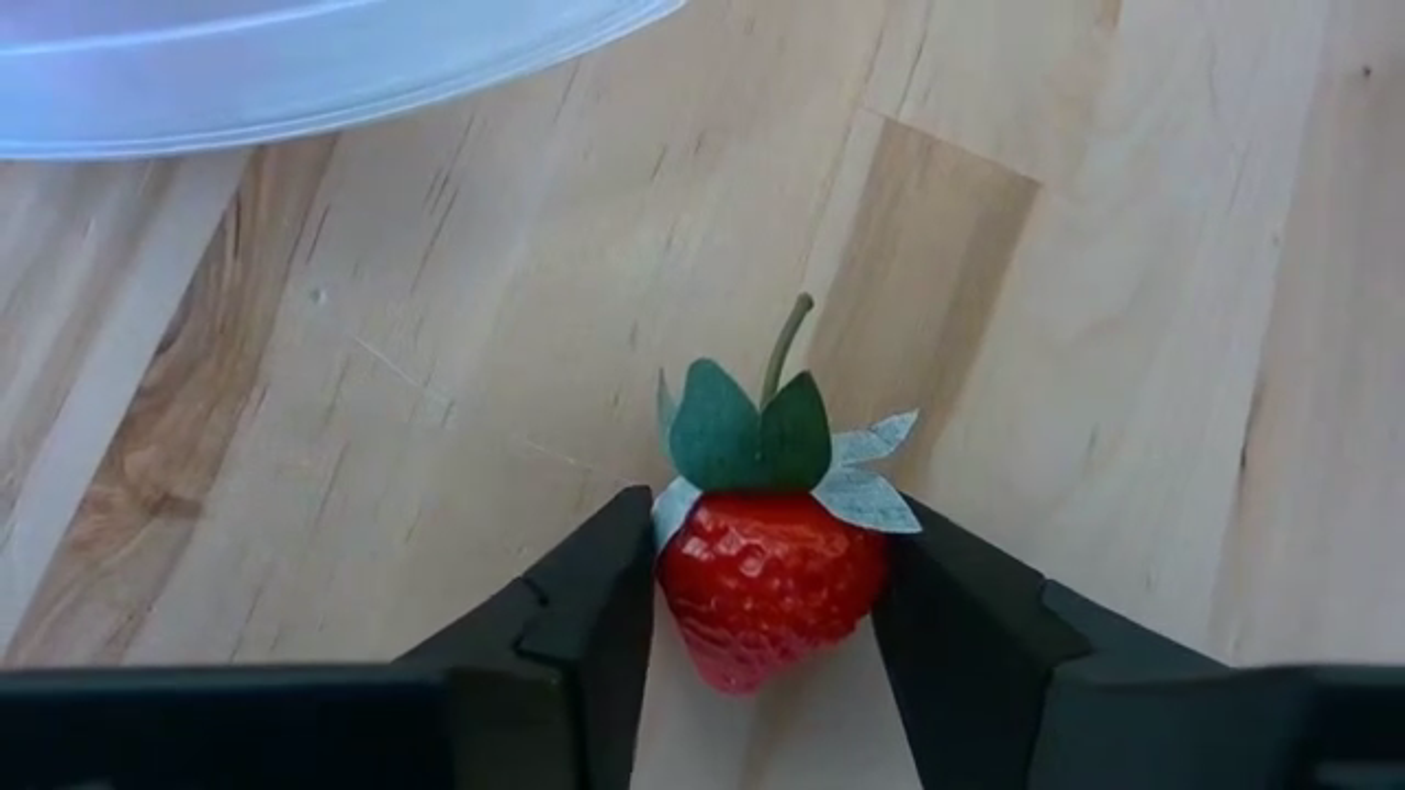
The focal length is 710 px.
Q1. Jaw opening for the red strawberry at pixel x=773, y=573? Answer in a sentence.
A1. The estimated width of the red strawberry at pixel x=773, y=573 is 25 mm.

Q2. what depth is the red strawberry at pixel x=773, y=573 at
Answer in a sentence.
A2. From the lens, the red strawberry at pixel x=773, y=573 is about 85 mm away.

